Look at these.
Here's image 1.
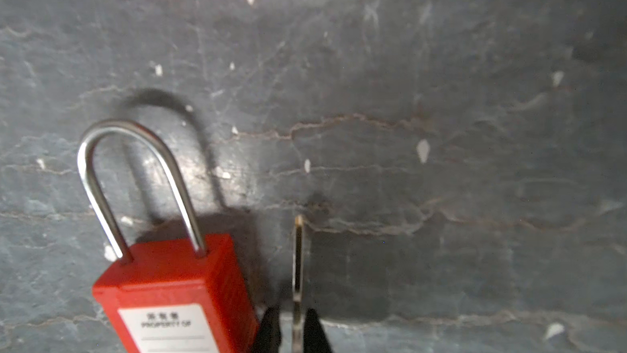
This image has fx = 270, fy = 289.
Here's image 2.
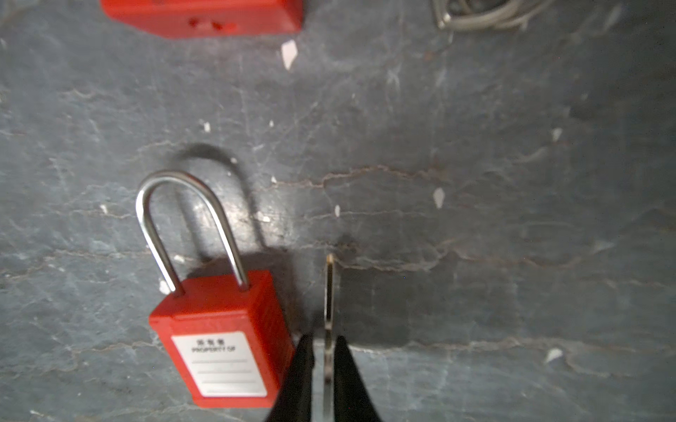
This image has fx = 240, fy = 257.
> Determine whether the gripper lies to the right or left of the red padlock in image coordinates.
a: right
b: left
a
